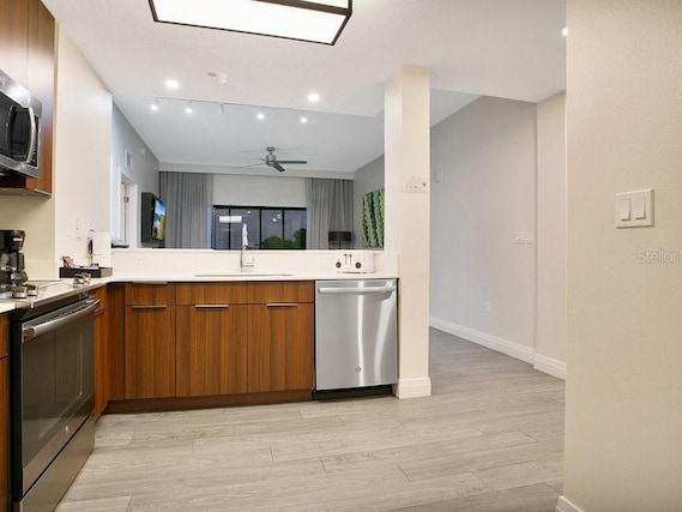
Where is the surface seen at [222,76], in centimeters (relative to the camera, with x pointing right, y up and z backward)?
(-96, 144, -299)

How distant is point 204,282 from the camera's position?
2.59 m

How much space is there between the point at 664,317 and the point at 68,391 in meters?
2.32

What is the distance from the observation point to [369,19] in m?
2.33

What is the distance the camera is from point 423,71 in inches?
118

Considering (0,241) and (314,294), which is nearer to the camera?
(0,241)

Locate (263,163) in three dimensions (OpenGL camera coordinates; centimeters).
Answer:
(-160, 188, -766)

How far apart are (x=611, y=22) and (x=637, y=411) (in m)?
1.32

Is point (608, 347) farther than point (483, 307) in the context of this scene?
No

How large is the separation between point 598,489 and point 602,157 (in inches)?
47.1

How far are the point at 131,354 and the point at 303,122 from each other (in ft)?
13.0

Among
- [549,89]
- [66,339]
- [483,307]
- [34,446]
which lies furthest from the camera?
[483,307]

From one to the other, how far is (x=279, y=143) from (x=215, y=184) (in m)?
2.61

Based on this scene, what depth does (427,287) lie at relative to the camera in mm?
3038

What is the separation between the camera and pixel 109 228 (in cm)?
335

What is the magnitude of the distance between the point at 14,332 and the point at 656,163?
2.19m

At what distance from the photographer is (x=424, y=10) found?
88.6 inches

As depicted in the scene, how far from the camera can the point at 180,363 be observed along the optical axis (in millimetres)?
2552

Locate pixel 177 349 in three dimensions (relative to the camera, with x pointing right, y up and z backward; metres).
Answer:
(-1.12, -0.64, -2.55)

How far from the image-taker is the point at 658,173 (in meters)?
1.21

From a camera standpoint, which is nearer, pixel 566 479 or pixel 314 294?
pixel 566 479

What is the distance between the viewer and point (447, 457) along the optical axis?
2.04m

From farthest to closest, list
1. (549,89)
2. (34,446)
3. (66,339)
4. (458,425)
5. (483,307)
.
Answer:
(483,307) → (549,89) → (458,425) → (66,339) → (34,446)
